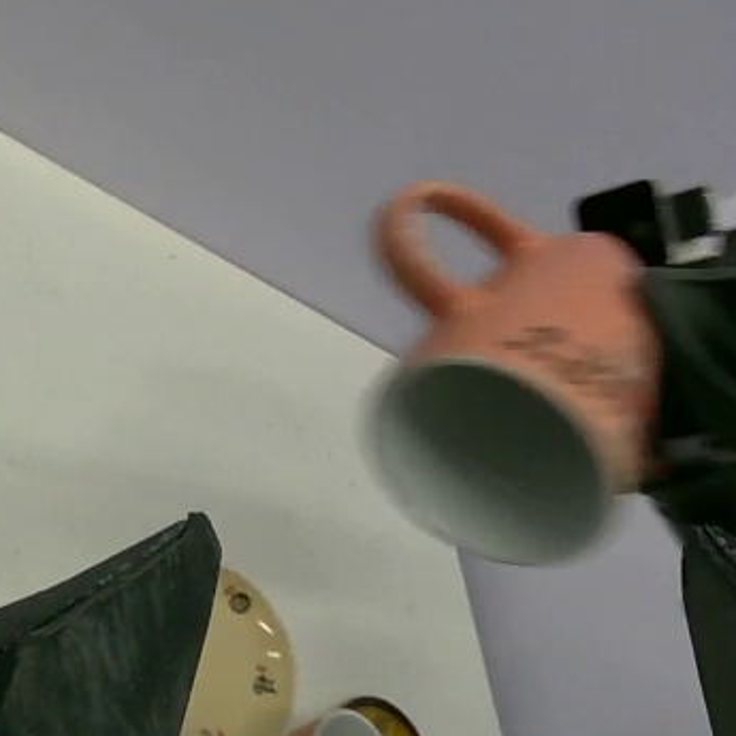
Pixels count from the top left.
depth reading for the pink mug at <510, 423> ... 202 mm
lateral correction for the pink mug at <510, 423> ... right
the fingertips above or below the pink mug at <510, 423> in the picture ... below
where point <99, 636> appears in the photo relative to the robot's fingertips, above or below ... below
